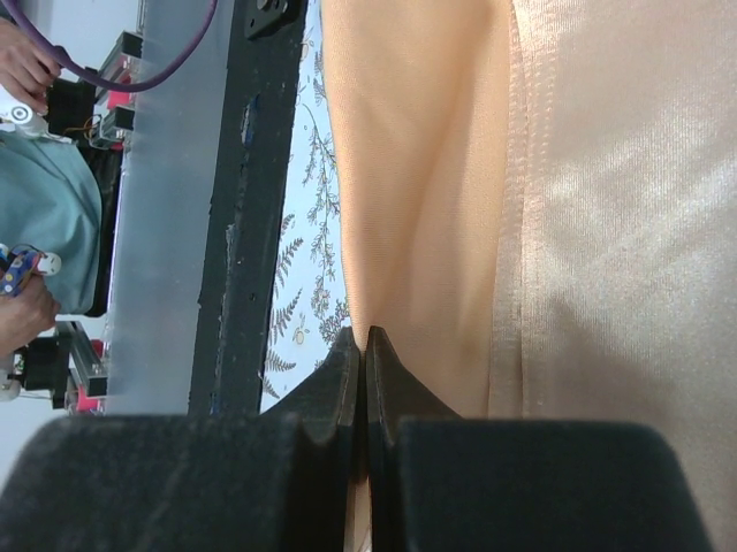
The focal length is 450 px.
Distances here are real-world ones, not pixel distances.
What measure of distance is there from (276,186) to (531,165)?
0.610ft

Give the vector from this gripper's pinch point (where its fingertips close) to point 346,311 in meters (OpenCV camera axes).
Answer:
(-0.010, -0.004, 0.078)

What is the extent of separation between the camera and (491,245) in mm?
158

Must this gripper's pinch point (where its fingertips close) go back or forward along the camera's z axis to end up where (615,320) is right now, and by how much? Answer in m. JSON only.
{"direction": "back", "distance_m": 0.022}

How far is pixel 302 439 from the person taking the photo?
0.121ft

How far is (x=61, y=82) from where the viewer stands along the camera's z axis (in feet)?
2.802

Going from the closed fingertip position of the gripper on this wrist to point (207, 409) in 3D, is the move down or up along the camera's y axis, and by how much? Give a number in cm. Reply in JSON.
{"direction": "down", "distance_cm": 8.4}

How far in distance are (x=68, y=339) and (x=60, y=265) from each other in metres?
0.176

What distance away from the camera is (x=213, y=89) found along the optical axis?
15.89 inches

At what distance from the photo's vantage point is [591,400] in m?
0.131

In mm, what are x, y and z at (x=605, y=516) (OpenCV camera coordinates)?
(15, 15, 29)

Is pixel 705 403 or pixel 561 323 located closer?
pixel 705 403

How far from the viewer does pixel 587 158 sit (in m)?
0.132

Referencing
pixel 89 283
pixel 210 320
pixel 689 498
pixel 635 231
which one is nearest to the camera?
pixel 689 498

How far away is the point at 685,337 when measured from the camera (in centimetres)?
11.4

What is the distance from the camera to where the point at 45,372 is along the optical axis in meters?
0.911

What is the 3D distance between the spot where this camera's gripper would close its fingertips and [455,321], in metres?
0.033

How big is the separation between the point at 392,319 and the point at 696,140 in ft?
0.309

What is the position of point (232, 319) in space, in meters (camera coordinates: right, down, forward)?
(-0.101, 0.028, 0.335)

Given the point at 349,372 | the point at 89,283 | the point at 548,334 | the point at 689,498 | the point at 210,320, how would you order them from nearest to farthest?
the point at 689,498 < the point at 349,372 < the point at 548,334 < the point at 210,320 < the point at 89,283

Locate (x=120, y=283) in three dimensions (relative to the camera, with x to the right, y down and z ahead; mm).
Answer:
(-367, 4, 663)

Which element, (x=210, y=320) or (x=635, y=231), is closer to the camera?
(x=635, y=231)

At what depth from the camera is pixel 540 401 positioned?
14.3 centimetres

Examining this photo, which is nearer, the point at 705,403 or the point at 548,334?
the point at 705,403

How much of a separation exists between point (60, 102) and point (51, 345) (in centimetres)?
48.3

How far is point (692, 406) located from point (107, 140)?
3.042 feet

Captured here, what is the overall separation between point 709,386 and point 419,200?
0.096 metres
